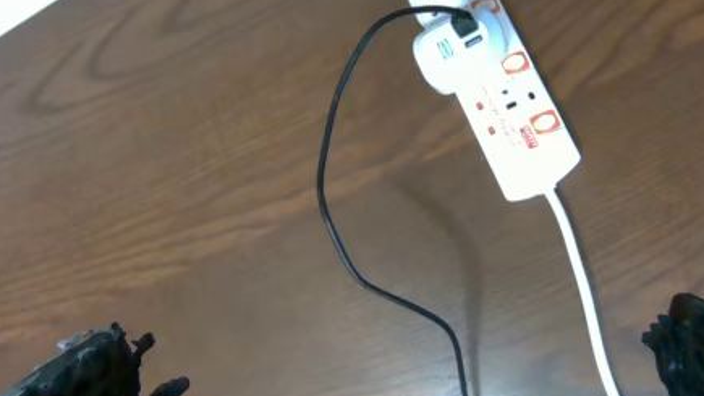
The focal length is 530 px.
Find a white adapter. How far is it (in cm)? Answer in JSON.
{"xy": [474, 62], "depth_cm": 40.0}
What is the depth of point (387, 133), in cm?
47.2
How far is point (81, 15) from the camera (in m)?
0.590
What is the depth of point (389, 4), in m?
0.486
